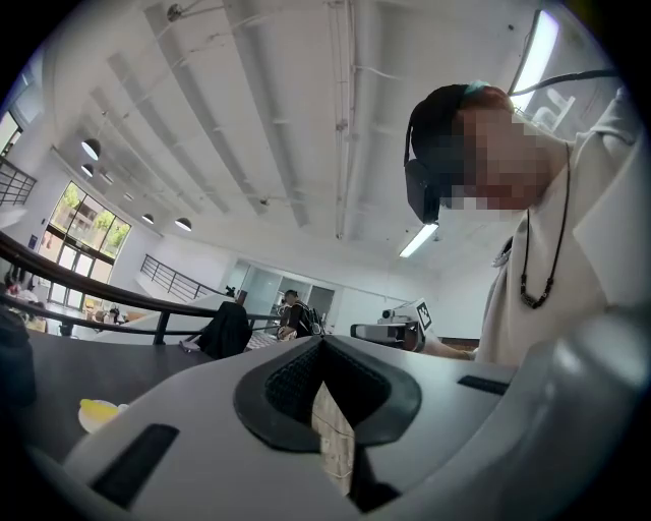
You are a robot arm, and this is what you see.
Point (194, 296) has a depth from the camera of 3.72 metres.
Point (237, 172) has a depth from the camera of 2.88 metres.
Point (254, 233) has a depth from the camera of 4.40 metres.
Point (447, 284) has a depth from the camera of 3.09 metres.
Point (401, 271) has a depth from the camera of 3.70 metres.
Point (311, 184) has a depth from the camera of 2.75 metres.
